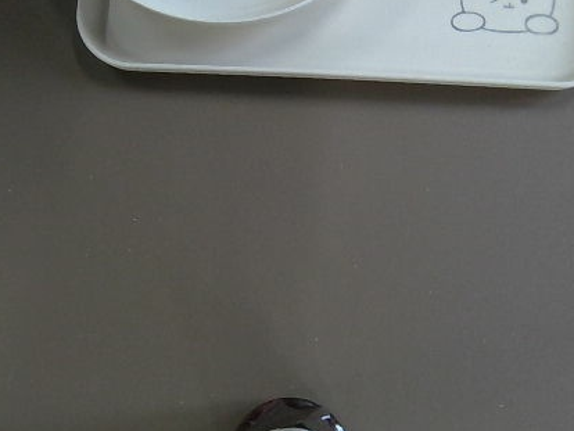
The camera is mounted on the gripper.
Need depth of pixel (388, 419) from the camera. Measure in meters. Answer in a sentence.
Looking through the camera, pixel (388, 419) is about 0.345 m away.
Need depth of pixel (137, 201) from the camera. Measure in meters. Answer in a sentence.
Looking through the camera, pixel (137, 201) is about 0.367 m away.
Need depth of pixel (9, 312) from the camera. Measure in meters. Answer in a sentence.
Looking through the camera, pixel (9, 312) is about 0.359 m away.
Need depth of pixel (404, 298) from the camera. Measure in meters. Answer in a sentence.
Looking through the camera, pixel (404, 298) is about 0.355 m away.
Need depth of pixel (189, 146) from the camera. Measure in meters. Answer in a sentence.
Looking through the camera, pixel (189, 146) is about 0.372 m away.
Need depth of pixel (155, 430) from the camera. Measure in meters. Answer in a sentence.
Looking through the camera, pixel (155, 430) is about 0.347 m away.
